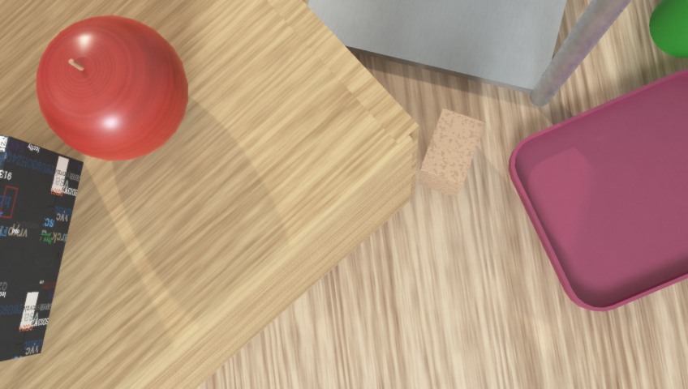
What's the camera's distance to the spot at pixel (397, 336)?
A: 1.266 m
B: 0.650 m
B
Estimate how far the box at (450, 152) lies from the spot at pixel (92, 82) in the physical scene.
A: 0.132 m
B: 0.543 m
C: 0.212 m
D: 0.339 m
D
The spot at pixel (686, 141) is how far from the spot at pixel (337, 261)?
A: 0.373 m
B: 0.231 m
A
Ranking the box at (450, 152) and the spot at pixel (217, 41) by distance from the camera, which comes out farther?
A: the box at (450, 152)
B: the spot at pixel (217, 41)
A
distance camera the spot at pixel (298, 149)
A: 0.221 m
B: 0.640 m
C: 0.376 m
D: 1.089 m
C
